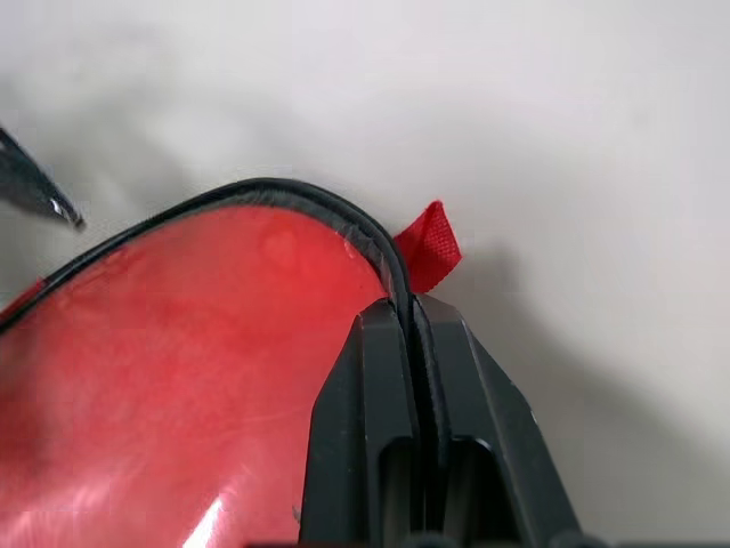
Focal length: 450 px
the spot at (x=274, y=368) camera range - 4.4 in
the spot at (x=209, y=217) depth - 5.6 in
closer: the spot at (x=216, y=404) or the spot at (x=496, y=416) - The spot at (x=496, y=416)
